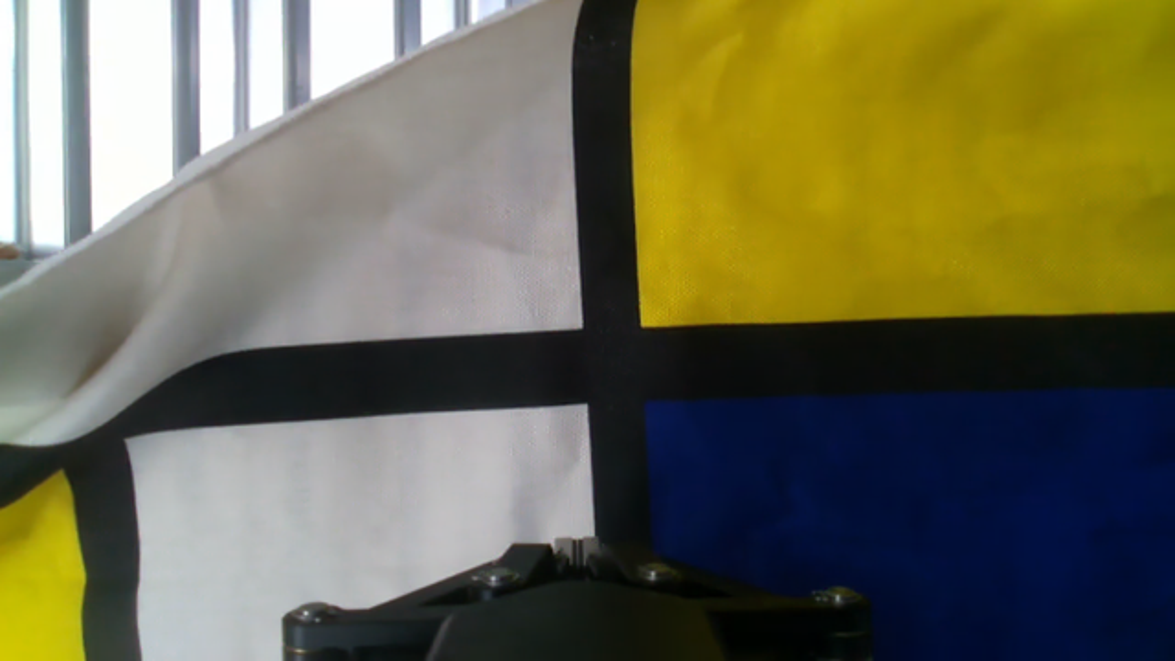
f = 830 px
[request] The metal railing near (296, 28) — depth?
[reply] 29.7 centimeters
